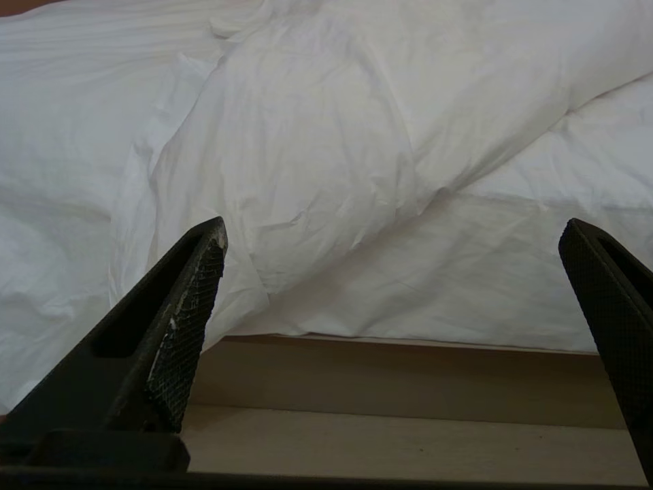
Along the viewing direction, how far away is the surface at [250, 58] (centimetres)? 48.8 cm or so.
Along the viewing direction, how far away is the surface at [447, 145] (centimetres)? 45.2 cm or so.
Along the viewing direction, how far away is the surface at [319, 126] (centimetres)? 44.1 cm or so.
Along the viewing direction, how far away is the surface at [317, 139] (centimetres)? 43.8 cm or so.
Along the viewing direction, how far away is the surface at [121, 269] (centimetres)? 46.3 cm or so.
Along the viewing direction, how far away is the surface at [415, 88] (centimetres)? 47.1 cm or so.
